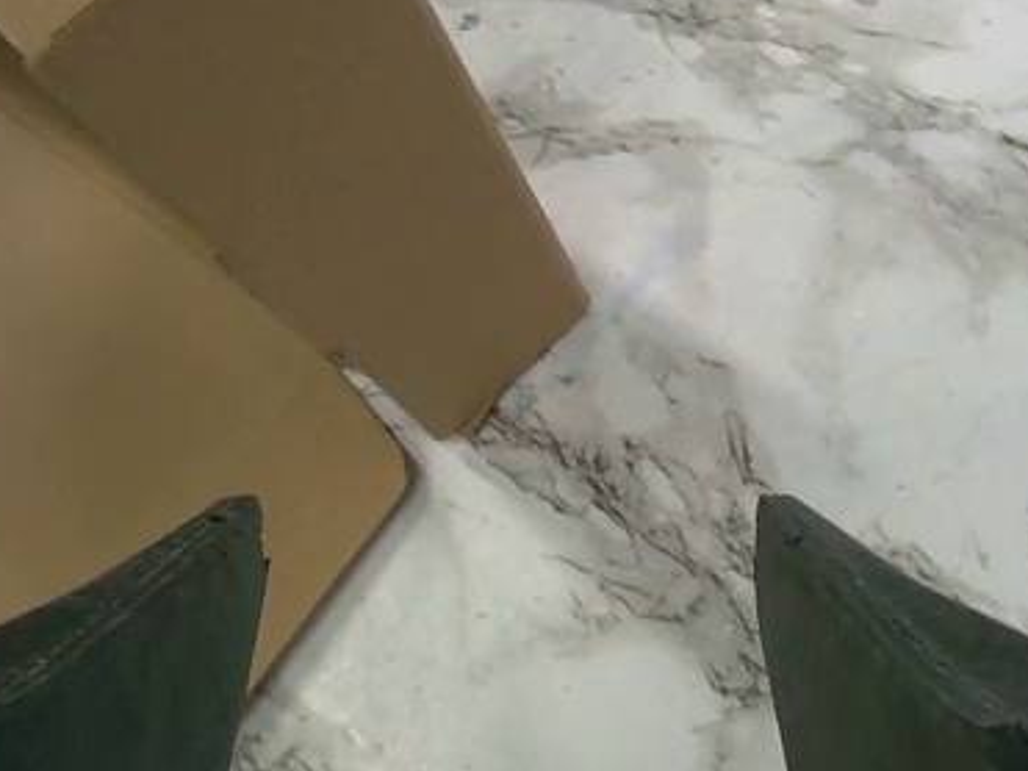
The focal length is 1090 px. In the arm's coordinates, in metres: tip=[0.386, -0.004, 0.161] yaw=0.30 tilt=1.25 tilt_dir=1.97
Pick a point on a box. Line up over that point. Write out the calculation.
Box: pixel (195, 167)
Going straight down, the gripper lands at: (698, 653)
Offset right in the picture ≈ -0.061 m
Offset up in the picture ≈ 0.072 m
Picture right, in the arm's axes = (cos(yaw), sin(yaw)) = (cos(0.30), sin(0.30)) = (0.955, 0.296)
Picture up, in the arm's axes = (-sin(yaw), cos(yaw)) = (-0.296, 0.955)
Move = offset right × picture right + offset up × picture up = -0.061 × (0.955, 0.296) + 0.072 × (-0.296, 0.955) = (-0.080, 0.051) m
Target = tip + move = (0.386, -0.004) + (-0.080, 0.051) = (0.306, 0.047) m
Length of the move = √((-0.080)² + 0.051²) = 0.095 m
Already lined up (within 0.02 m)? 0.095 ≥ 0.02, so no
